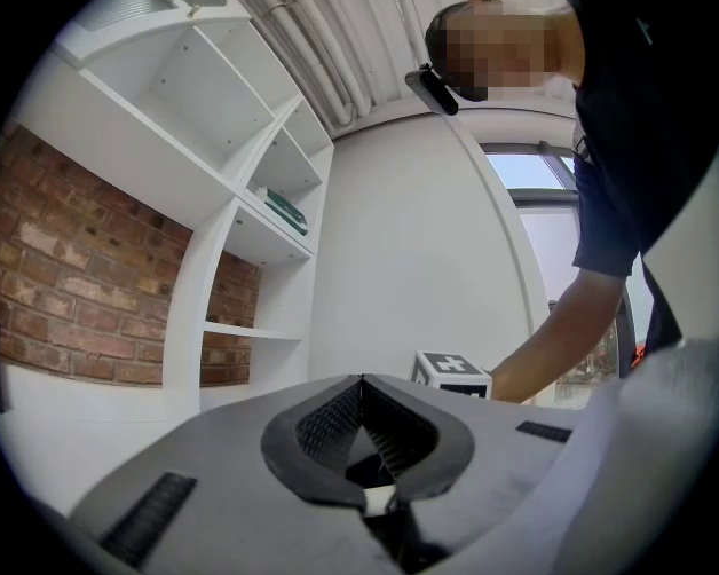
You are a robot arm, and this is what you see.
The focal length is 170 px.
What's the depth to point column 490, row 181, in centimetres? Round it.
Point column 490, row 181 sits about 73 cm away.
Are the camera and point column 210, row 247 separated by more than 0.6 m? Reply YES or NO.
NO
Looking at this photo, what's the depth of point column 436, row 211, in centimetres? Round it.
Looks like 81 cm.
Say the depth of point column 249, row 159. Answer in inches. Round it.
Roughly 12 in from the viewpoint.
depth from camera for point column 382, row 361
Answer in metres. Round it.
Somewhere near 0.70 m.
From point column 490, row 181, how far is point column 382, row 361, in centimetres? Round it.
I'd say 110 cm.
